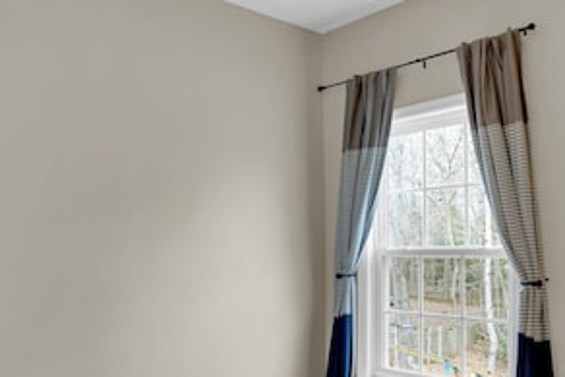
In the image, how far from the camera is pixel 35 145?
2751 millimetres

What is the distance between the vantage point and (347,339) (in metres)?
3.76

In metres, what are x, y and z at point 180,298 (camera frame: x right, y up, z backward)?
(-0.55, -0.59, -3.23)

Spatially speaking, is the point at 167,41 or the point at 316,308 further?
the point at 316,308

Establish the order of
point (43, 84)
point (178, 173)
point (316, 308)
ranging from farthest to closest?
point (316, 308) > point (178, 173) > point (43, 84)

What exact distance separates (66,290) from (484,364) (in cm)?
220

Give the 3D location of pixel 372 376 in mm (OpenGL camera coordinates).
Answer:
(546, -1163, -3806)

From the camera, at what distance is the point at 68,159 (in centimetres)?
286

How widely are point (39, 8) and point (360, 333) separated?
8.39 feet

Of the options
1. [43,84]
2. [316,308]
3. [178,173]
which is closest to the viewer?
[43,84]

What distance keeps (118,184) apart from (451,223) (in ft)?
6.00

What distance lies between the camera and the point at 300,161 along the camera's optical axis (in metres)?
4.02

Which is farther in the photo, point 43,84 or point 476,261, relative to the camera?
point 476,261

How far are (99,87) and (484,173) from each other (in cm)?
192

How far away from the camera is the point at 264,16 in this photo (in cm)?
390

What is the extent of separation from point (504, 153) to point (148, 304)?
1874 mm

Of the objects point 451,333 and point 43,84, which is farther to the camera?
point 451,333

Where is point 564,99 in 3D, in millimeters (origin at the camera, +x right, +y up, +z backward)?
(1250, 379, -3105)

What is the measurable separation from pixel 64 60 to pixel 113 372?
1.52 metres

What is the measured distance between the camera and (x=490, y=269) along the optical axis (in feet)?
11.1

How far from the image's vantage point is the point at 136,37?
10.5 ft

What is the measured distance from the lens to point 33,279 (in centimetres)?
266

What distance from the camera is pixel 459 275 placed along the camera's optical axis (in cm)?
351
